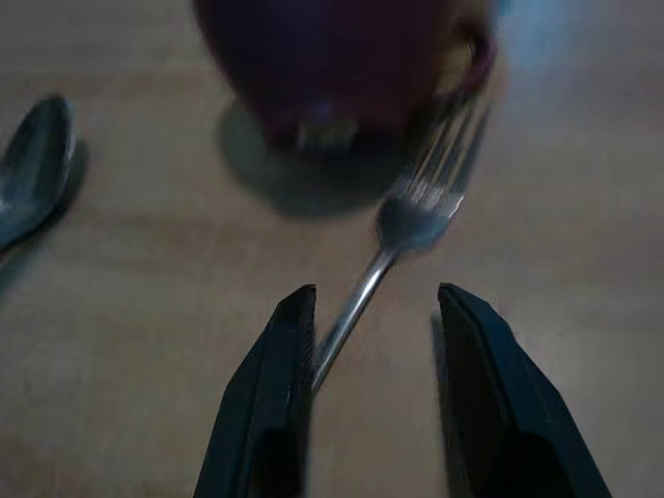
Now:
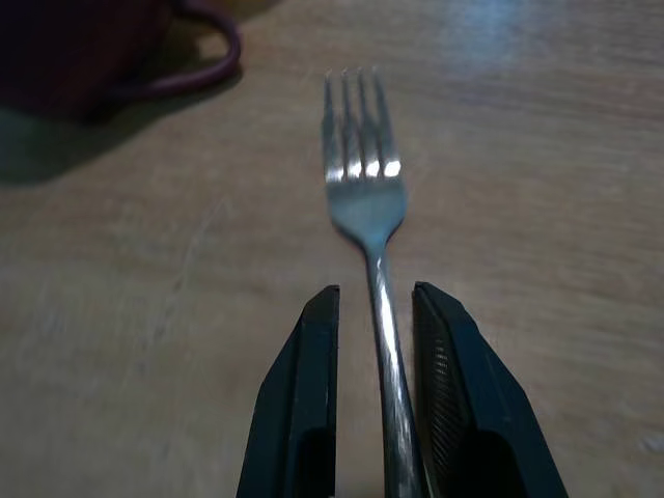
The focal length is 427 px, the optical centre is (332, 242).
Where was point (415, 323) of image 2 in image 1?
on the gripper
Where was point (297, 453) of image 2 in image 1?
on the gripper
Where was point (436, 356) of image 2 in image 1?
on the gripper
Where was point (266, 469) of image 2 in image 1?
on the gripper
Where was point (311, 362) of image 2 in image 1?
on the gripper
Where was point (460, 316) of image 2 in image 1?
on the gripper
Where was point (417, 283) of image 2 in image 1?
on the gripper
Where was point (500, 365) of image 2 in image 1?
on the gripper
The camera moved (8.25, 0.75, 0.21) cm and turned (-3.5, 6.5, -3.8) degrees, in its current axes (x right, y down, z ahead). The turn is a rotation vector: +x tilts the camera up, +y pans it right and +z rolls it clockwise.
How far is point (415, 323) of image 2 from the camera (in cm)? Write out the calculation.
In image 1: it moves with the camera, so can't triangulate
Depth ~ 11.2 cm
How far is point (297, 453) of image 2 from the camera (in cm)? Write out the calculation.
In image 1: it moves with the camera, so can't triangulate
Depth ~ 6.2 cm
